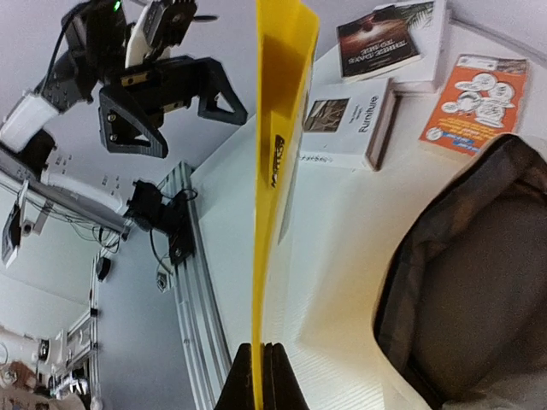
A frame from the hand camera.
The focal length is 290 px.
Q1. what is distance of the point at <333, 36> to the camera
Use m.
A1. 0.640 m

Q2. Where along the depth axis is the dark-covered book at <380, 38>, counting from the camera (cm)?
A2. 47.5 cm

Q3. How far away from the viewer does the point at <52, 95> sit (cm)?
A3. 29.4 cm

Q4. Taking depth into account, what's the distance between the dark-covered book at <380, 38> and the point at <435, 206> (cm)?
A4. 38.8 cm

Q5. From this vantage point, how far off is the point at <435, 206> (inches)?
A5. 10.3 in

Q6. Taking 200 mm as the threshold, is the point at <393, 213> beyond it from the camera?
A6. yes

